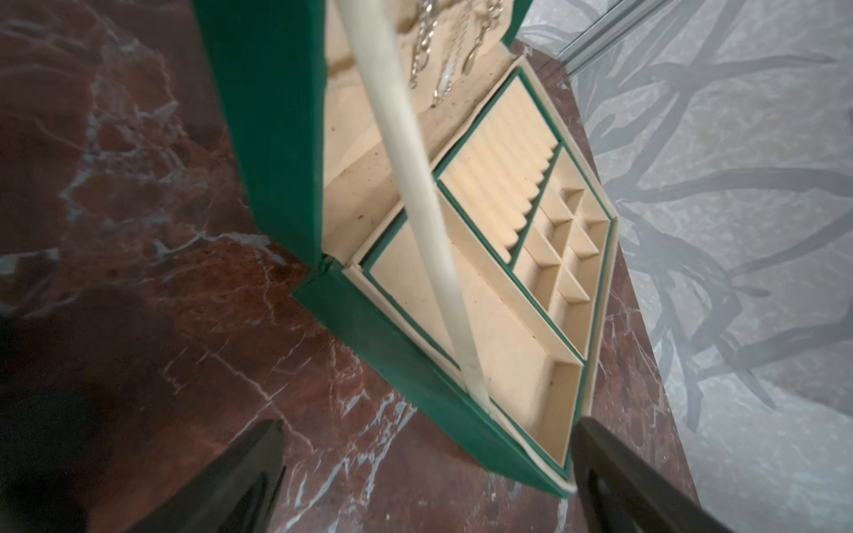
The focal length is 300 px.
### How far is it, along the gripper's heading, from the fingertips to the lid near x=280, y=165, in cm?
1.7 cm

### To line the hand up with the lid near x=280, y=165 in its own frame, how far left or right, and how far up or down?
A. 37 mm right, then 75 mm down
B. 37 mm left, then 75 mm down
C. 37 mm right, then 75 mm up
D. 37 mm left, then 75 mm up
D. 37 mm left, then 75 mm up

